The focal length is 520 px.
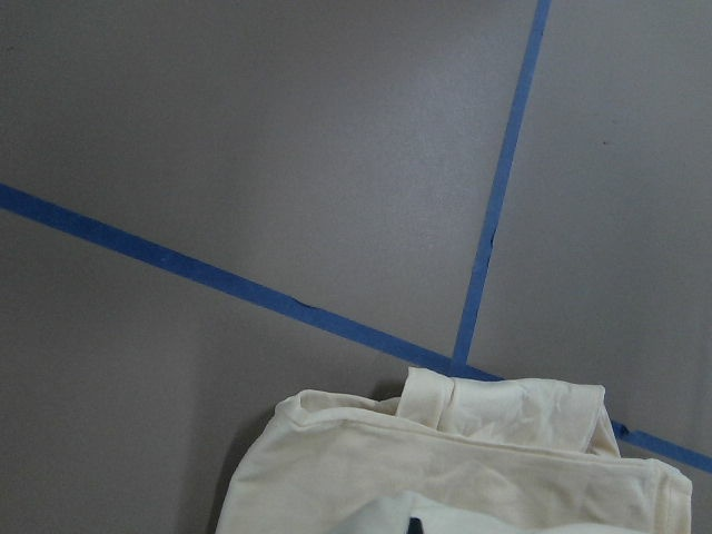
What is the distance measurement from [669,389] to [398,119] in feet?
0.808

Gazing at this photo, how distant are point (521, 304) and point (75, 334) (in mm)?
233

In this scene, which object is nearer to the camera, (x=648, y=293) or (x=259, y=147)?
(x=259, y=147)

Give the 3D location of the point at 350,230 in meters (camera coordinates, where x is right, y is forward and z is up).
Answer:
(-0.003, 0.273, 0.021)

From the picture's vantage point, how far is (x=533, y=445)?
281 millimetres

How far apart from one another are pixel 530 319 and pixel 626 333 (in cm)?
7.6

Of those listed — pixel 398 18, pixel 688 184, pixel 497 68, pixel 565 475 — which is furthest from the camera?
pixel 688 184

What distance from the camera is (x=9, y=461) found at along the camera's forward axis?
20.3cm

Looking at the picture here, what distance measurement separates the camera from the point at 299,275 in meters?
0.259

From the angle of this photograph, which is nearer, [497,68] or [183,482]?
[183,482]

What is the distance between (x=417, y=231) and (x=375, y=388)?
0.089 m

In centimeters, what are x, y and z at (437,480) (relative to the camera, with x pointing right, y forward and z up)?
(4.0, 25.6, -10.4)

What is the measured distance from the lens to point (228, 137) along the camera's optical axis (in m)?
0.257

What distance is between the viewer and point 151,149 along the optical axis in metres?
0.243

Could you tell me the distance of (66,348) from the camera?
0.217 meters

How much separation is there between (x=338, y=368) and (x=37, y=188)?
158 millimetres

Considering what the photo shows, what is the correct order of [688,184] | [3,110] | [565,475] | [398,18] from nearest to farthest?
[3,110] → [565,475] → [398,18] → [688,184]

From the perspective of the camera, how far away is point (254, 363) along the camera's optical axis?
0.798ft

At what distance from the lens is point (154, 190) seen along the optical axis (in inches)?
9.47

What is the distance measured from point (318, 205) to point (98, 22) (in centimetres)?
13.4

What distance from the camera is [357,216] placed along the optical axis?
27.6 centimetres

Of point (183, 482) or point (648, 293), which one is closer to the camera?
point (183, 482)

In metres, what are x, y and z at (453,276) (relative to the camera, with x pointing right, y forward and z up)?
(0.054, 0.291, -0.004)
